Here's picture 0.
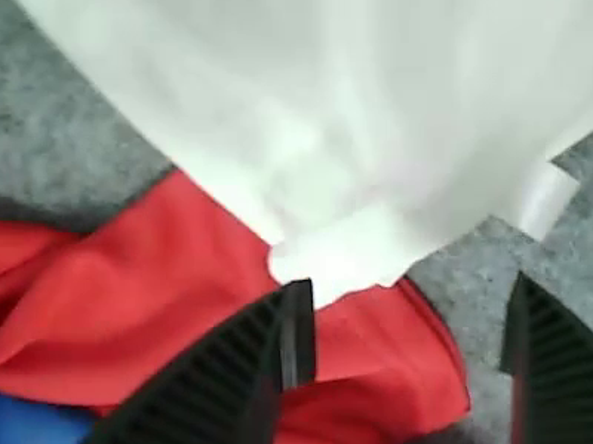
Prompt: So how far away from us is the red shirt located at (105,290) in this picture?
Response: 7 in

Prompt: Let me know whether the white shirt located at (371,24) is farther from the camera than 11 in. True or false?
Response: false

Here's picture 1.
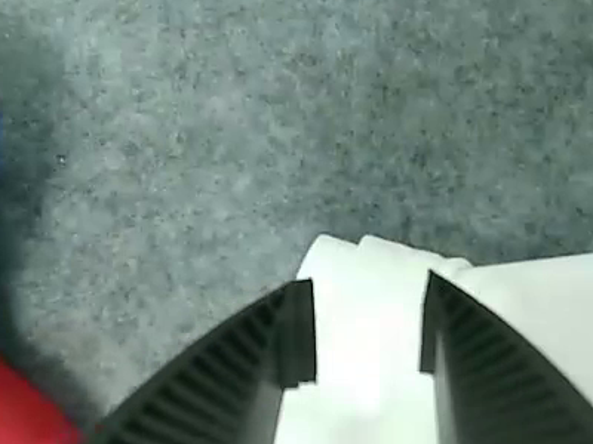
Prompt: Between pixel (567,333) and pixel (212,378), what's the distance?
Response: 4 in

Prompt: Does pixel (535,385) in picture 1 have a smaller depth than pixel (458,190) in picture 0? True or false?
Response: true

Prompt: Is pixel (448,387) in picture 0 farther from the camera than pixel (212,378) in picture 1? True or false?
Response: true

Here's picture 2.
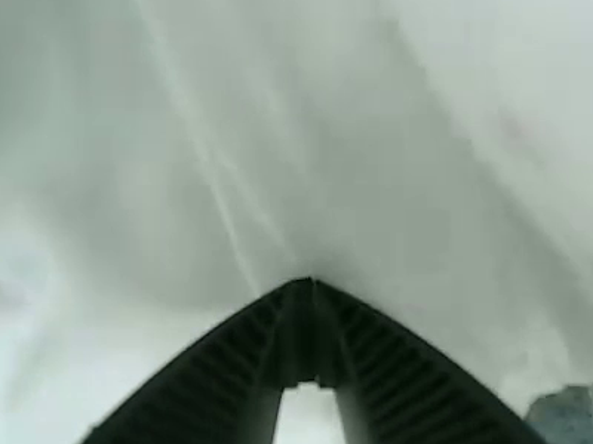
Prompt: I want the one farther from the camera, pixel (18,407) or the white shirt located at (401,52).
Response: pixel (18,407)

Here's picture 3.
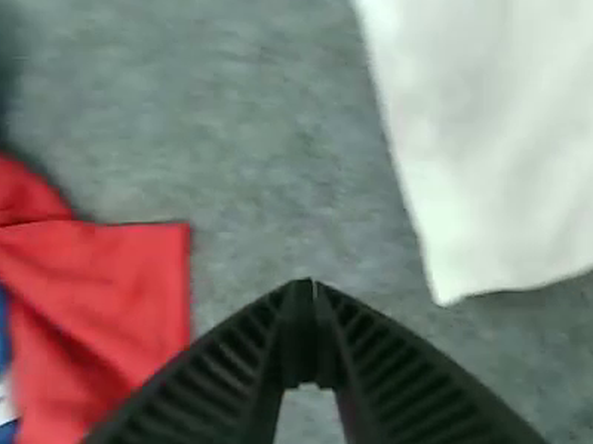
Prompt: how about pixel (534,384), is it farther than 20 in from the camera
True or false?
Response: false

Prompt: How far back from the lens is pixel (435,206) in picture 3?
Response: 12 in

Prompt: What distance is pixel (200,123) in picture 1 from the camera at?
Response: 7 in

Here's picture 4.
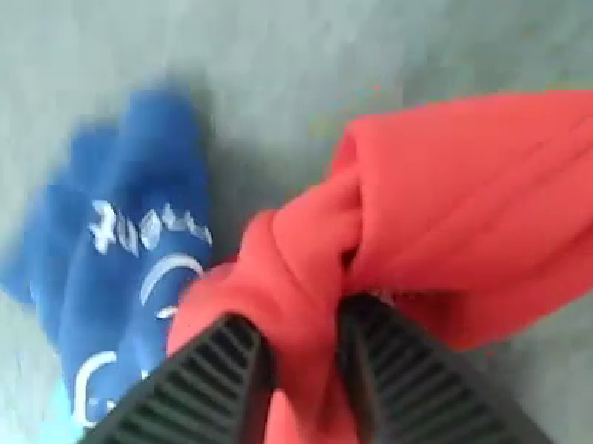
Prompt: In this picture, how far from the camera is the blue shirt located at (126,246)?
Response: 13 in

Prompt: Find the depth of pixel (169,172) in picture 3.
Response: 13 in

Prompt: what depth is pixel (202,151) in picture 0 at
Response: 6 in

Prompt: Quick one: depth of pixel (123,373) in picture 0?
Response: 7 in

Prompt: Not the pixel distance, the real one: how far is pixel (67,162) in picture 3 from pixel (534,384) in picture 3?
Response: 10 in

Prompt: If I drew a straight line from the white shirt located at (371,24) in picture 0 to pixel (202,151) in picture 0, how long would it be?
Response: 2 in

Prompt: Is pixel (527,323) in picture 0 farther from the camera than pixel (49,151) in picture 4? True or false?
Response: false

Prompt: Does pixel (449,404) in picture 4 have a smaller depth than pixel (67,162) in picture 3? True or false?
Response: true

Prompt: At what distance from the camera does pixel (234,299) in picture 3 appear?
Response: 13 in

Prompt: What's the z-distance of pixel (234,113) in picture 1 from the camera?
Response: 7 in

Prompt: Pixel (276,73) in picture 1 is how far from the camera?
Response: 7 in

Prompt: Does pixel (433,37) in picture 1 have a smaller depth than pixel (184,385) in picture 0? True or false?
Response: false

